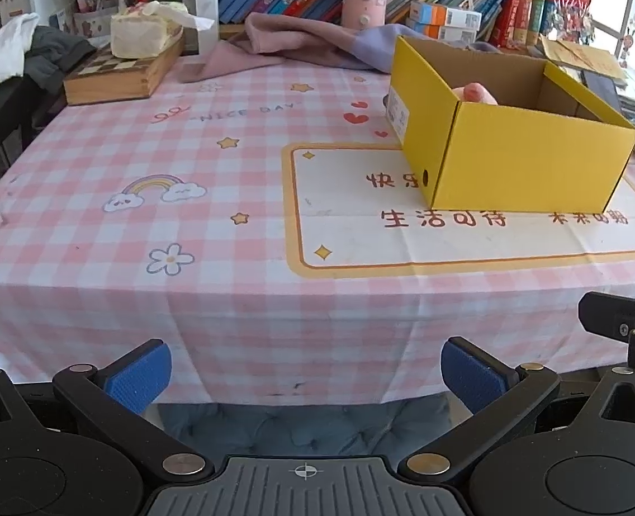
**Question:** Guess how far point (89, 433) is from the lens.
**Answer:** about 7.1 centimetres

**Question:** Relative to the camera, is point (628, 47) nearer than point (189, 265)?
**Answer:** no

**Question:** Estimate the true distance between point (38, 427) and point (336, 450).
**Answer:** about 91.9 centimetres

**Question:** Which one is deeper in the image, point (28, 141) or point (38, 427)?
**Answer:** point (28, 141)

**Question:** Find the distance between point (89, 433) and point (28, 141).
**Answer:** about 91.1 centimetres

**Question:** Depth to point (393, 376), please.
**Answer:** about 40.8 centimetres

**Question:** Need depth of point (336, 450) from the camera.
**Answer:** about 88.1 centimetres

